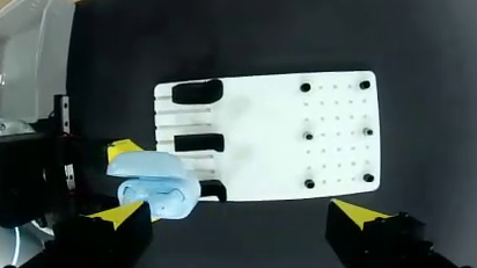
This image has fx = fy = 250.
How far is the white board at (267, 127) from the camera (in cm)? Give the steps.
Actual span ≈ 15.7 cm
Edge pixels: (265, 76), (271, 200)
Span in the image = sqrt((271 - 265)^2 + (200 - 76)^2) = 124 px
Distance = focal length * actual span / span in the image = 250 * 15.7 / 124 = 31.7 cm
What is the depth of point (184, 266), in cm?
31.6
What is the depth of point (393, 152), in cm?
29.1
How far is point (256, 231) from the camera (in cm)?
30.7
